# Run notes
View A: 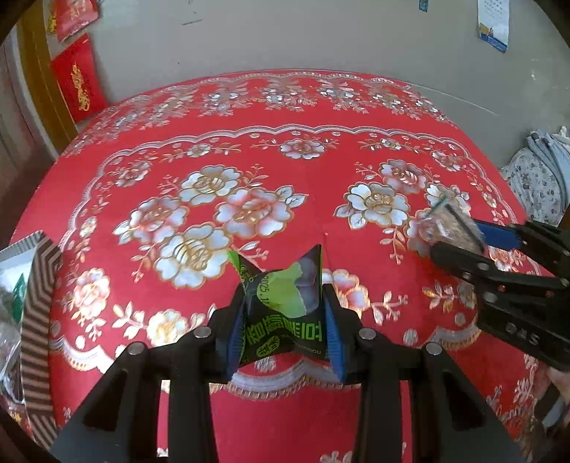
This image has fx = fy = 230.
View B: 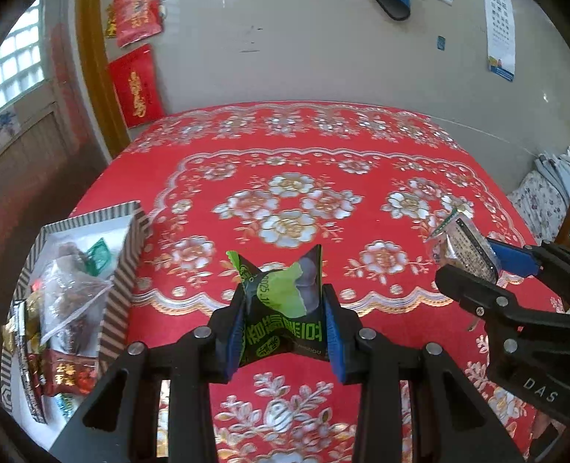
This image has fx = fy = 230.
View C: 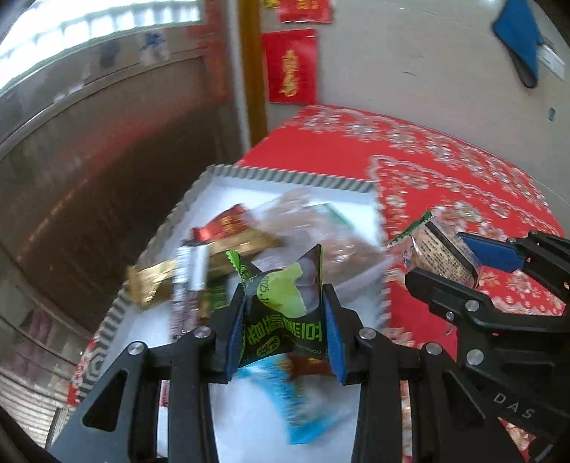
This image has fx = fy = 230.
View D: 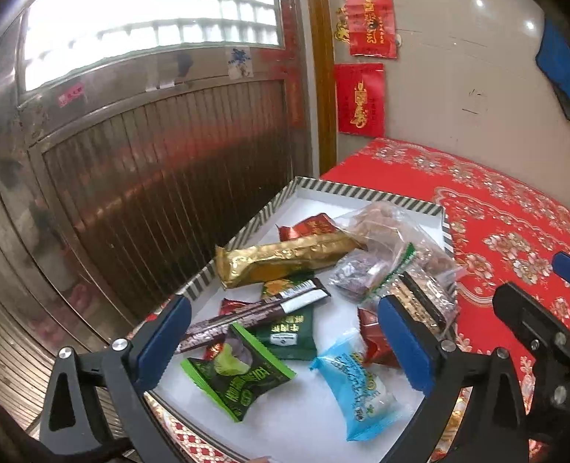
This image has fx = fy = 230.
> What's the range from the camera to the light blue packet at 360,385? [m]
0.12
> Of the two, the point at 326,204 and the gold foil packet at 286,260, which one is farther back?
point at 326,204
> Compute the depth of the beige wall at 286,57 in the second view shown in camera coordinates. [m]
0.47
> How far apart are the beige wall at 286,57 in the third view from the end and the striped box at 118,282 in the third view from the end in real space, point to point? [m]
0.61
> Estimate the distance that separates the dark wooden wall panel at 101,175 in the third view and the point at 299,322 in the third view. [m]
0.43
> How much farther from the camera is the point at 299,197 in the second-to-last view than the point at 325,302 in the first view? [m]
0.10
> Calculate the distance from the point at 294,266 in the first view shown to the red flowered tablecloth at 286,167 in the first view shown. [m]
0.14
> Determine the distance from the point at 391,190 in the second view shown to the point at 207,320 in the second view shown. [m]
0.27
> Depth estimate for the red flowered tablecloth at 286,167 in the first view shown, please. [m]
0.22
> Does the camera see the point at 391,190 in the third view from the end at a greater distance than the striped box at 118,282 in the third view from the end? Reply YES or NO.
YES
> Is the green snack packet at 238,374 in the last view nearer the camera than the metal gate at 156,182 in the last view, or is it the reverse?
green snack packet
